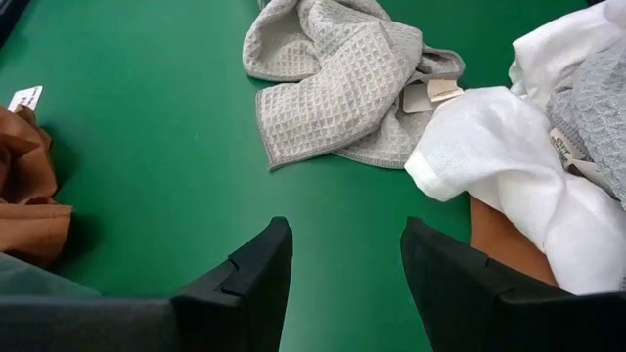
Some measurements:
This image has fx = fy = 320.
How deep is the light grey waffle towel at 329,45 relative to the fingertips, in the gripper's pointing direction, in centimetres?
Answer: 22.7
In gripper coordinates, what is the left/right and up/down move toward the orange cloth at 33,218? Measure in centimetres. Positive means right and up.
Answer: (-22.8, -5.6)
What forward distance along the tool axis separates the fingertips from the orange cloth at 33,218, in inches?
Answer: 4.7
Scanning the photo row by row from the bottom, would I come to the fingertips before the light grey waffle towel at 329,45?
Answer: yes
